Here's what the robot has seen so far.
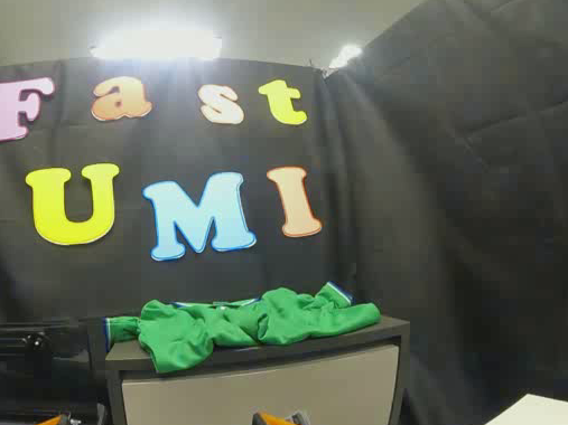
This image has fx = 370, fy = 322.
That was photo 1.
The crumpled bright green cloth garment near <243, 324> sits 427 mm from the camera.
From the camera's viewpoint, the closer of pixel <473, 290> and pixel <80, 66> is pixel <473, 290>.
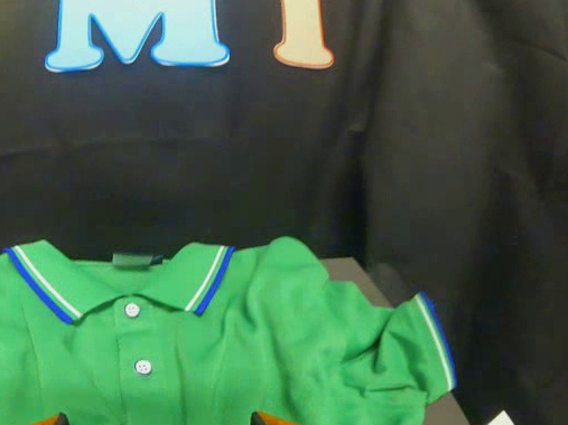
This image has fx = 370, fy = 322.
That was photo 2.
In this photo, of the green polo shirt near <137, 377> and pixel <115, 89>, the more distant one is pixel <115, 89>.
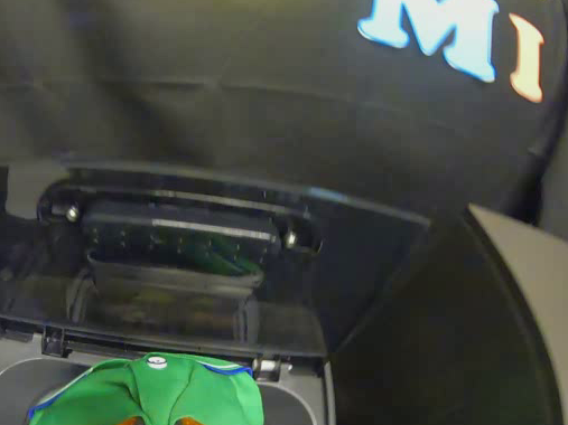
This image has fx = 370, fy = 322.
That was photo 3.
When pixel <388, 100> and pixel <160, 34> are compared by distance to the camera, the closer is pixel <160, 34>.
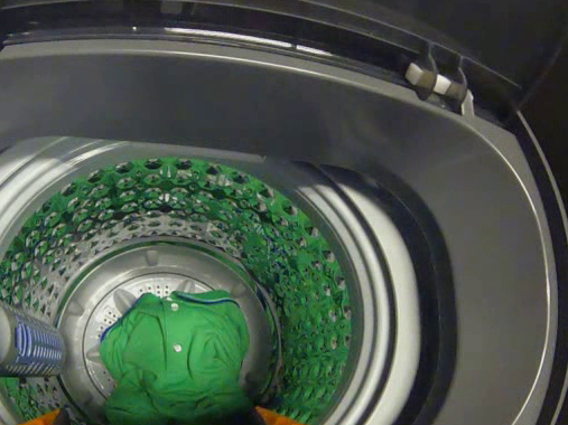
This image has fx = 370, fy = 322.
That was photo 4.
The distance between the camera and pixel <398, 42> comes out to 159 mm.
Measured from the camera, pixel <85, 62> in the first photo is 1228 mm away.
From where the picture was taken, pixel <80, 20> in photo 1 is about 2031 mm away.
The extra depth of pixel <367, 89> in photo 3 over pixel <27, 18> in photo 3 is 319 mm.
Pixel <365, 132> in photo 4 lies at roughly 176 mm from the camera.
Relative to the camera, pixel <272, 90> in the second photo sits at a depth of 769 mm.
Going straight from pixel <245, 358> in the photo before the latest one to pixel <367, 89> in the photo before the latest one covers 655 mm.
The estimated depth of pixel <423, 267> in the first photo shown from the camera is 1146 mm.
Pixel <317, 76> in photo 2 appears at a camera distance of 814 mm.
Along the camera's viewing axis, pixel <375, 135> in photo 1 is 1383 mm out.
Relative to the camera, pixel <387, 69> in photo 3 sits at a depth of 726 mm.
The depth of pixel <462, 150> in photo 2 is 764 mm.
